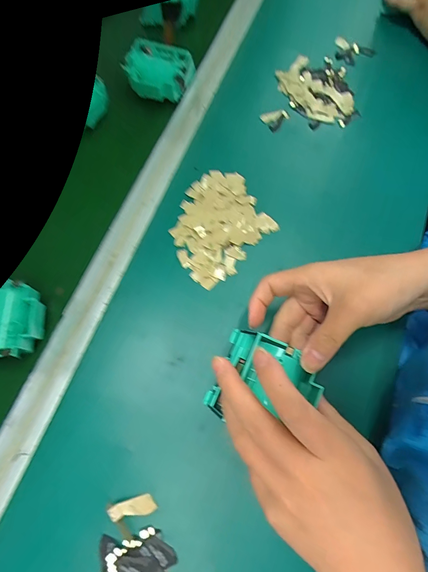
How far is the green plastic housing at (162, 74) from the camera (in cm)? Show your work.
Opposite edges: (122, 63), (192, 80)
Actual size ≈ 9.3 cm
Apparent size = sqrt((192 - 122)^2 + (80 - 63)^2) = 72 px
Focal length ≈ 330 px
Distance = focal length * actual size / apparent size = 330 * 9.3 / 72 = 42.6 cm
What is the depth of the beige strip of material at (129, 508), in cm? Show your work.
Opposite edges: (108, 516), (155, 501)
Actual size ≈ 4.2 cm
Apparent size = sqrt((155 - 108)^2 + (516 - 501)^2) = 49 px
Distance = focal length * actual size / apparent size = 330 * 4.2 / 49 = 28.3 cm
